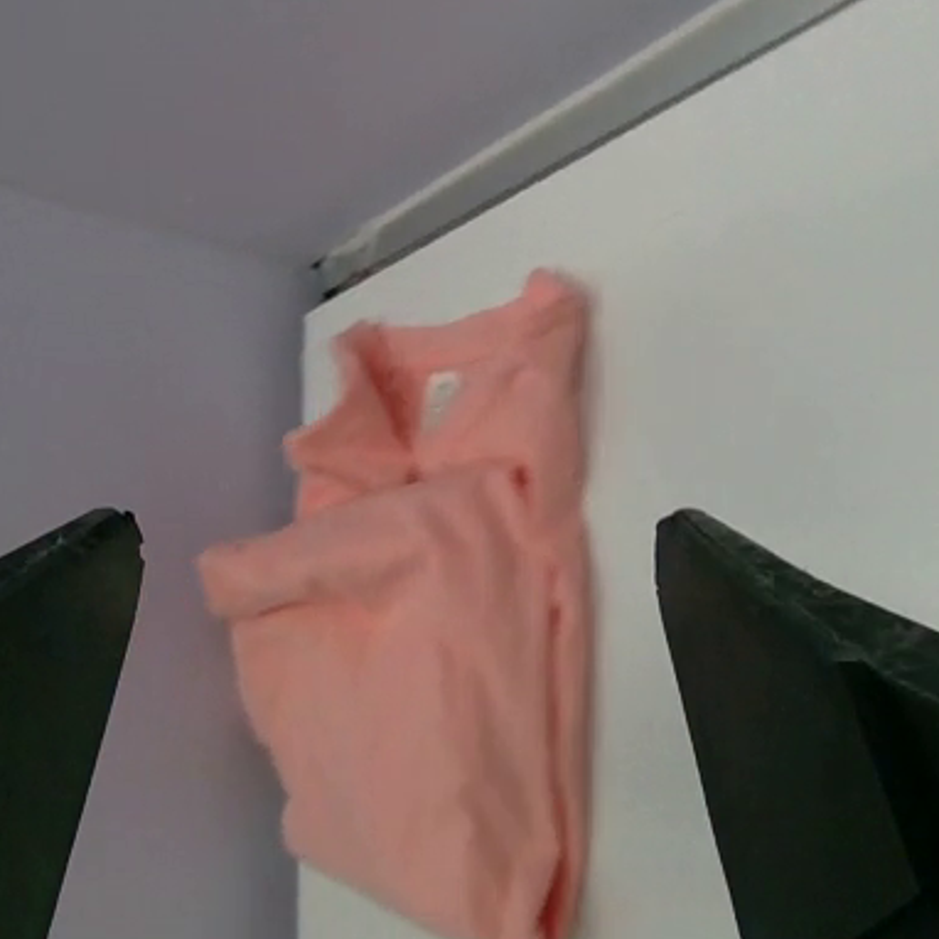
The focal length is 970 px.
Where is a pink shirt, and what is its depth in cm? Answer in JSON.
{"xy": [411, 625], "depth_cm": 44.0}
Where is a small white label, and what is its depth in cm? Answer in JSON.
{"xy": [446, 382], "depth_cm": 50.5}
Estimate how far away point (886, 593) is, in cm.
31.1
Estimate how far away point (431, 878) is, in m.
0.407
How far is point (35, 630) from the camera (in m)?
0.116
